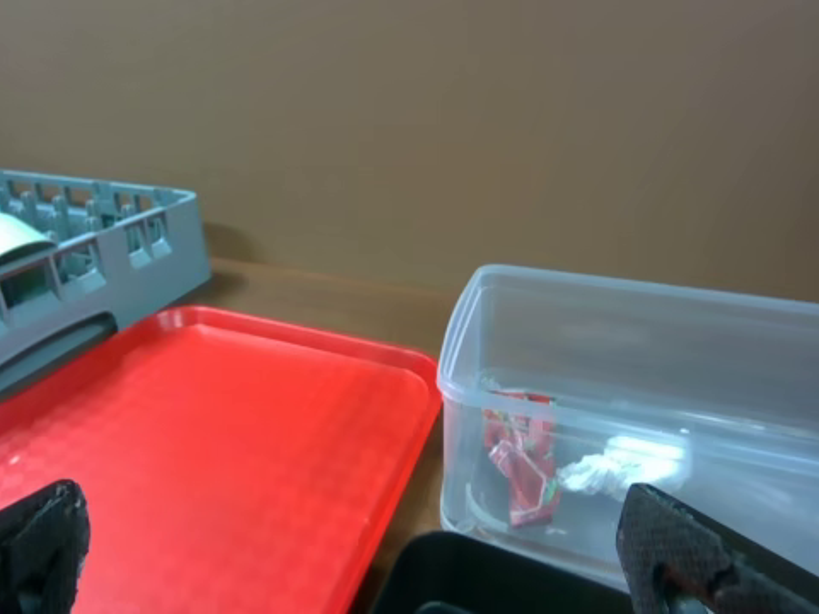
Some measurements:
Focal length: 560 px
Operator: Distance from the end of the fingers to the red wrapper, please.
Robot: Close to 196 millimeters.
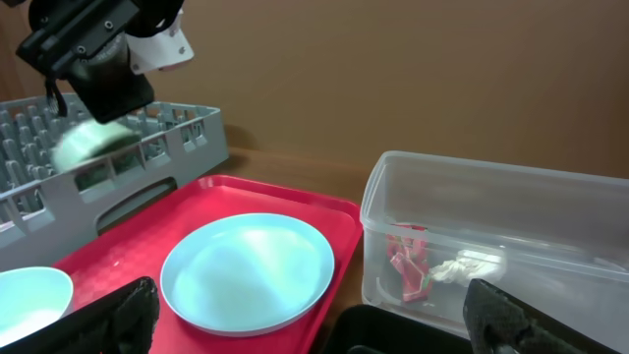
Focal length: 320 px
Operator: Distance from the end of the fingers to the plate at (x=248, y=269), please.
Robot: Close to 285 millimeters.
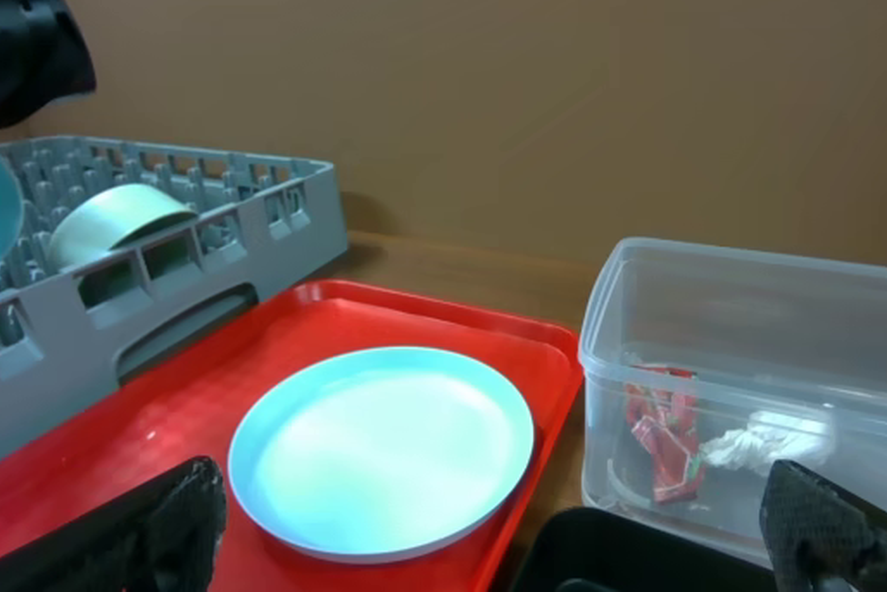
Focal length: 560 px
Operator: Distance from the end of the fingers to the plate at (x=382, y=446), please.
Robot: Close to 285 millimeters.
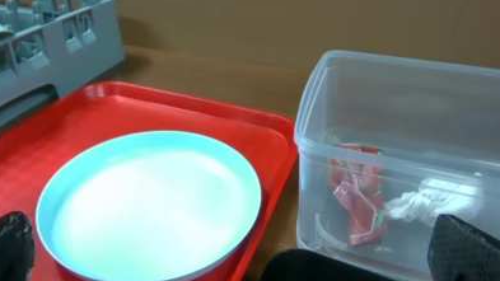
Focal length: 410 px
Operator: Distance from the end of the fingers to the red wrapper, please.
Robot: Close to 201 millimeters.
